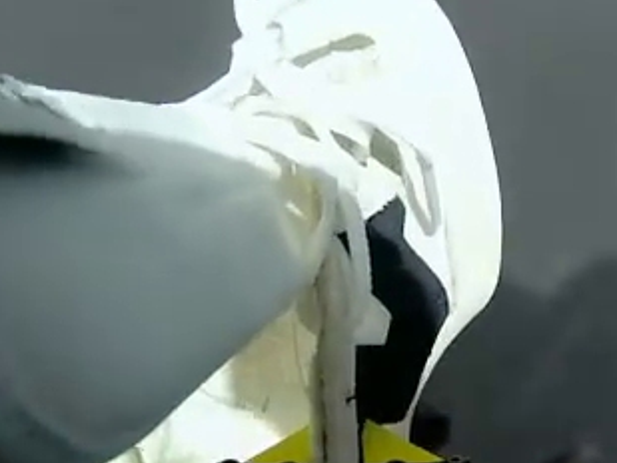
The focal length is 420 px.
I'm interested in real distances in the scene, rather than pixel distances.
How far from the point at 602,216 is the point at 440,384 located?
155 mm

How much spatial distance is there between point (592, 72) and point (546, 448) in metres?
0.268

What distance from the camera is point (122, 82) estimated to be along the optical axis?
27.1 cm

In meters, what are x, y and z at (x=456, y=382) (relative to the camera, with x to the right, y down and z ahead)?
(0.084, 0.086, 0.222)

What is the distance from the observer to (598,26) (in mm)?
256

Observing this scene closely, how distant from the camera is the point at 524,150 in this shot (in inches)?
9.54

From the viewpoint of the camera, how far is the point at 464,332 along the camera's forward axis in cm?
22.6

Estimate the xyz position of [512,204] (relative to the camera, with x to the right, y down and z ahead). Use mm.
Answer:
(123, -18, 237)

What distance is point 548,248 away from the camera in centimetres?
23.1

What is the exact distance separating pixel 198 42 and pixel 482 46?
19.6cm

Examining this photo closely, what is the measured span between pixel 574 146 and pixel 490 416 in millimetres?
184

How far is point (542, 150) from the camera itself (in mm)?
241

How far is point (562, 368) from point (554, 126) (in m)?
0.158

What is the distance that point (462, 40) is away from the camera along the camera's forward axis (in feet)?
0.847

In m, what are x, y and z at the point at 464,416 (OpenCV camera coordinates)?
(0.090, 0.107, 0.218)

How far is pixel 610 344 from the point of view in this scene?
216mm

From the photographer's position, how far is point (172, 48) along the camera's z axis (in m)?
0.272
